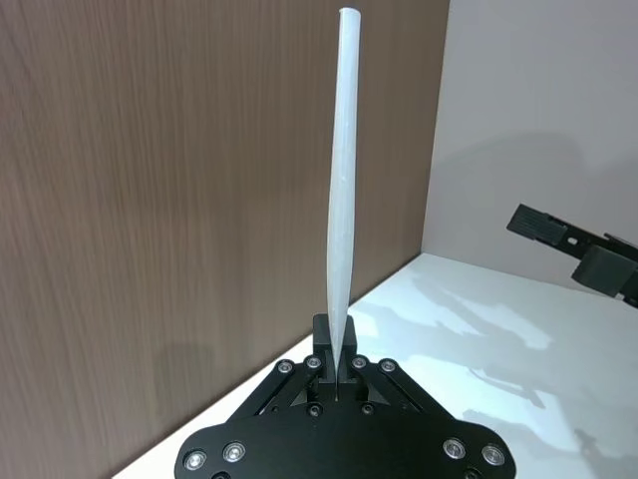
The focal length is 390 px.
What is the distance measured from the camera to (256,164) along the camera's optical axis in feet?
1.233

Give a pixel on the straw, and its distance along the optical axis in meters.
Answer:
(342,201), 0.153 meters

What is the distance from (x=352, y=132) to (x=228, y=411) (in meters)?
0.332

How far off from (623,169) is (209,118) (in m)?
0.641

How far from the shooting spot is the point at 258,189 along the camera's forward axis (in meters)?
0.386

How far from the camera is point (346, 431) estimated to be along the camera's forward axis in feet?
0.378

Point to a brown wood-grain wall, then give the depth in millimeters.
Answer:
(180, 201), 314 millimeters

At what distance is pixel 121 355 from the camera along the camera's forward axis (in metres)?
0.302

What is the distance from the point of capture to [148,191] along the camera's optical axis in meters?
0.289

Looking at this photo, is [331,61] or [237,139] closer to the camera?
[237,139]

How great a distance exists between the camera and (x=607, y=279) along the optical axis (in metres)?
0.175

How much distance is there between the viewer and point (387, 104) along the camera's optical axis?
1.876ft

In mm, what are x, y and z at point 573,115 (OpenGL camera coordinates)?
(412, 203, -626)

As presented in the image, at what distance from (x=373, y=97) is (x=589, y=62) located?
1.169 feet

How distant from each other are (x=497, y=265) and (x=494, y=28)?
42.4 cm

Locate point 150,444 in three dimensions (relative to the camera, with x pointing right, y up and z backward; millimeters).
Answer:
(-149, -180, -345)

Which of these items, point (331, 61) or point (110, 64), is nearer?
point (110, 64)

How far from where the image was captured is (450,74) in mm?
710

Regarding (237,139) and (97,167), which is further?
(237,139)
